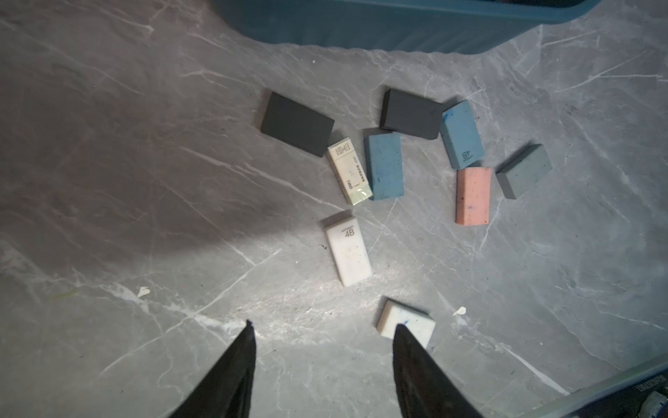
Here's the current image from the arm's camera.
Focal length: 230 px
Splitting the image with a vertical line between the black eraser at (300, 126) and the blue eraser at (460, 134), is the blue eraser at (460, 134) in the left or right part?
right
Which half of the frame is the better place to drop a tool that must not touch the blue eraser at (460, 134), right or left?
left
